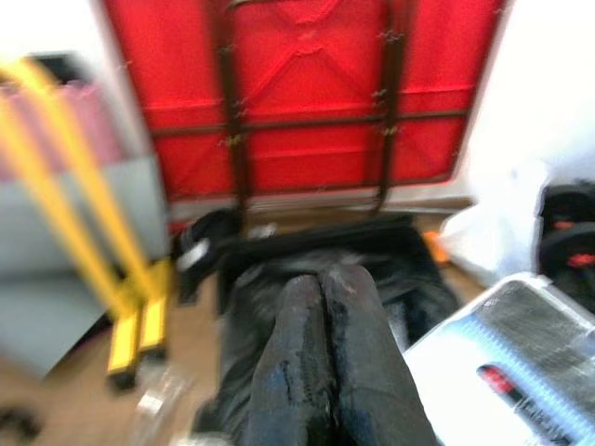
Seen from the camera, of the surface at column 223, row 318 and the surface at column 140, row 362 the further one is the surface at column 140, row 362.
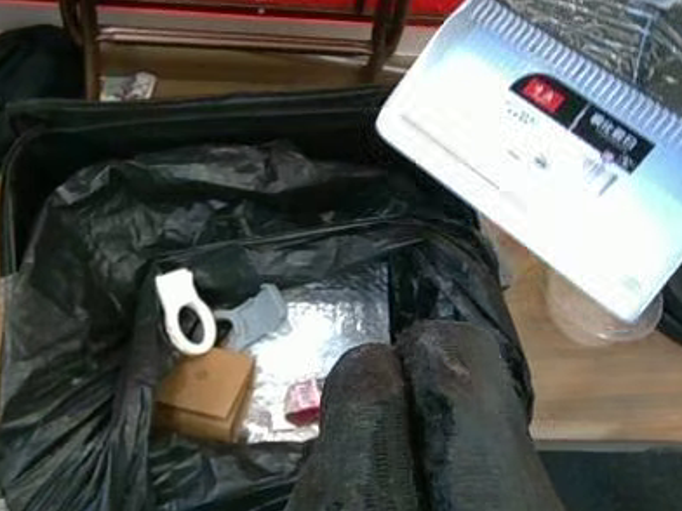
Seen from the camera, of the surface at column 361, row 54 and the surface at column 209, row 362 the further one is the surface at column 361, row 54.
